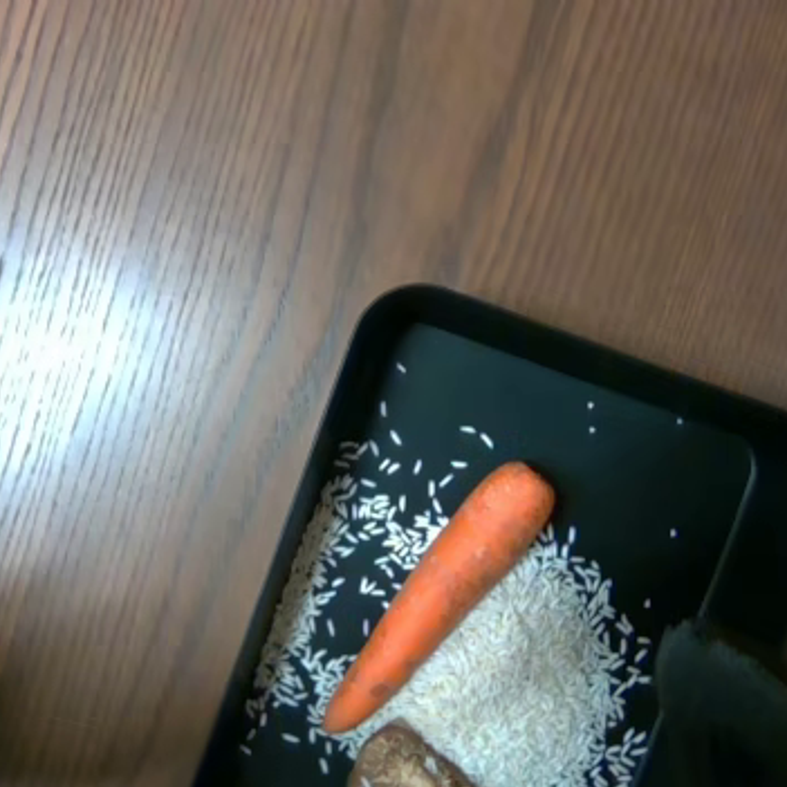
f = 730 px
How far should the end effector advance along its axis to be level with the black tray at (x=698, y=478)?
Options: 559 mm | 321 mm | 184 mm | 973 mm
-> 184 mm
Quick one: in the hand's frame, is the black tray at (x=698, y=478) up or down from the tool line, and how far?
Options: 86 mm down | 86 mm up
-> 86 mm down
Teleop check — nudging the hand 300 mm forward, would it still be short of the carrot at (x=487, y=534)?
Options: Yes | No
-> No
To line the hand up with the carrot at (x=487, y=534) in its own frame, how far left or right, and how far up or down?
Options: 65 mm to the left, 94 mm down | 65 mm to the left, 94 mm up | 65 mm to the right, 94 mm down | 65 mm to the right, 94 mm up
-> 65 mm to the right, 94 mm down
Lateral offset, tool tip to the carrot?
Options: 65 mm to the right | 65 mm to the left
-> 65 mm to the right
